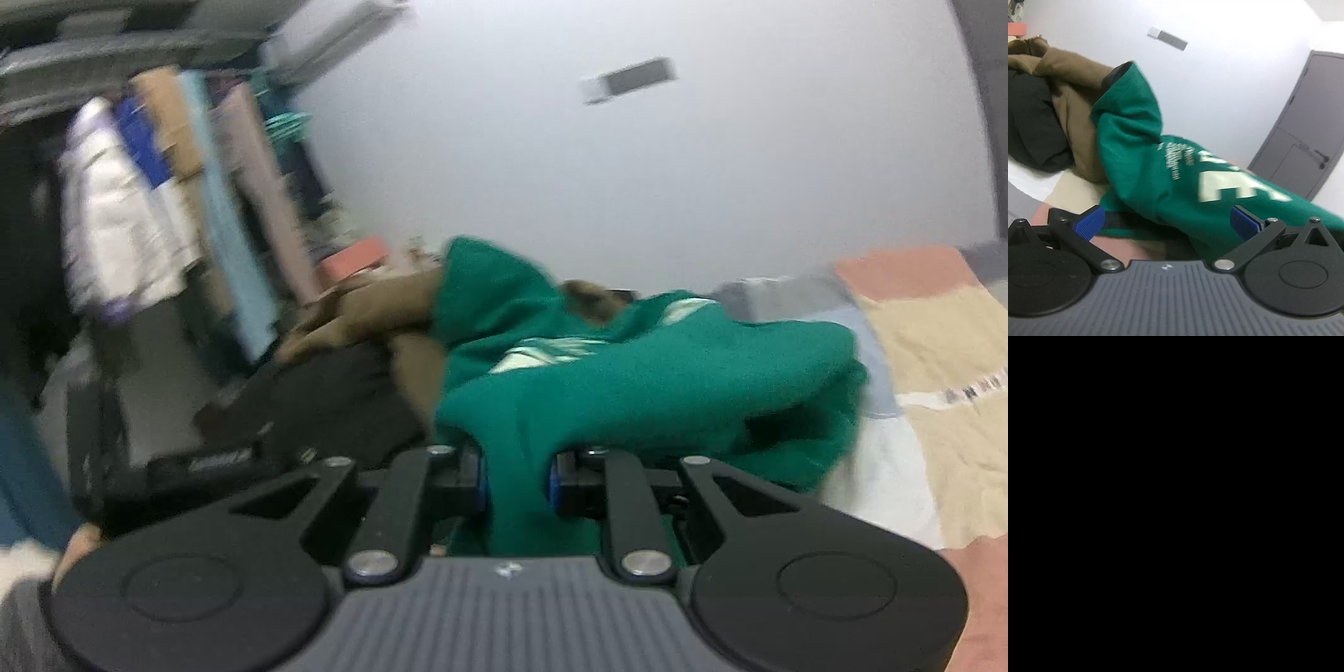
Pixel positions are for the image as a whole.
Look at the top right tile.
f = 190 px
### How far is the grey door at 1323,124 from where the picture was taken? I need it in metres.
About 1.384 metres

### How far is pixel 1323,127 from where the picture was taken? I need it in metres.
About 1.374 metres

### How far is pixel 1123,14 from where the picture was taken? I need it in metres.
About 1.216 metres

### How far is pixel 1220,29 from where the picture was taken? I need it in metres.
About 1.425 metres

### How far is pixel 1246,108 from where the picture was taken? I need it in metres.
About 1.868 metres

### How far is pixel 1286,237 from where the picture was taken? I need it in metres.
About 0.086 metres

